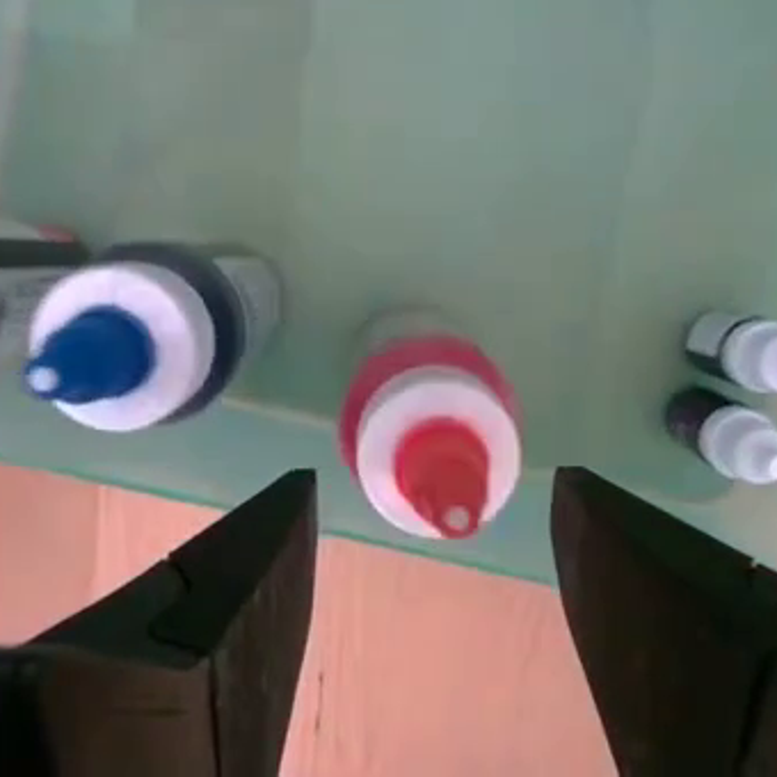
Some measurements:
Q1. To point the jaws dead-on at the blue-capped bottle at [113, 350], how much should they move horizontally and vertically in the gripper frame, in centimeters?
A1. 4.8 centimeters to the left, then 2.2 centimeters up.

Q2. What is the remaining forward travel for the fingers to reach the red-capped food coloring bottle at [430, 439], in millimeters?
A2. About 10 millimeters.

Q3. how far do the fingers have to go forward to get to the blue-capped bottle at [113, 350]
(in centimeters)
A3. About 0.6 centimeters.

